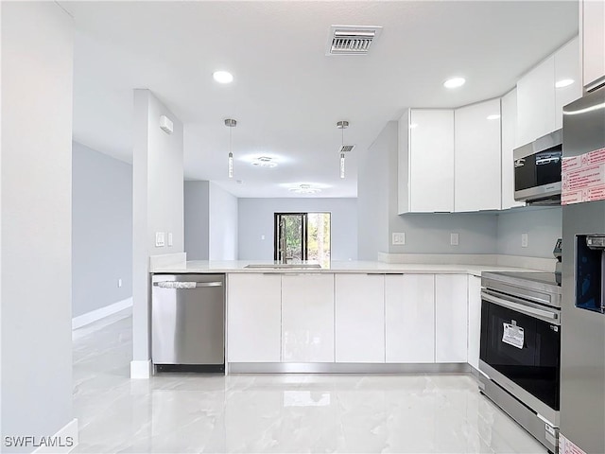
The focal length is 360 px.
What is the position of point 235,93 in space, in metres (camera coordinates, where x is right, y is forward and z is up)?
(-0.56, 3.01, 1.12)

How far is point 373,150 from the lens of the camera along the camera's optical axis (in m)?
4.62

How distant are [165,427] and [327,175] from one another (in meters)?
5.58

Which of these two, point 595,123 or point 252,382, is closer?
point 595,123

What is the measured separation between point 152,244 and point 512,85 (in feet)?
10.4

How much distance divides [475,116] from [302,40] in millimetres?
1821

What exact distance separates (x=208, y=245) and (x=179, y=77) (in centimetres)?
559

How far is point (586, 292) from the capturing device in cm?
148

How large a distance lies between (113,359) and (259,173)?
427 cm

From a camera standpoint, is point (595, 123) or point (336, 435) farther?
point (336, 435)

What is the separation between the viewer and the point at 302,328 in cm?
304

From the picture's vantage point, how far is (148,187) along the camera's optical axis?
299 cm

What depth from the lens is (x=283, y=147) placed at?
16.1ft

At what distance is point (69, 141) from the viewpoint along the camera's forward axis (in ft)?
6.51

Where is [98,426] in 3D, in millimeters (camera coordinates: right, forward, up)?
(-1228, 2172, -1199)

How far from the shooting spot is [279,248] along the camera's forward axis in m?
11.2

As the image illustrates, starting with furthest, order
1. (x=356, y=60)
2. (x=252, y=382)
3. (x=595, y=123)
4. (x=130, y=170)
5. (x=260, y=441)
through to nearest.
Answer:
(x=130, y=170)
(x=252, y=382)
(x=356, y=60)
(x=260, y=441)
(x=595, y=123)

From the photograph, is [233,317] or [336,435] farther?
[233,317]

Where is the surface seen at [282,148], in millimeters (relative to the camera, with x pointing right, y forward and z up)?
(-279, 4953, 1085)

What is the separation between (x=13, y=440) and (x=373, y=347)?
2.36 m

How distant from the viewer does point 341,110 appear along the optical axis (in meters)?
3.42

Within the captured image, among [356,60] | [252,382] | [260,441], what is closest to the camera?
[260,441]

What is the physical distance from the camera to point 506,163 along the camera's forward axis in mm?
2959
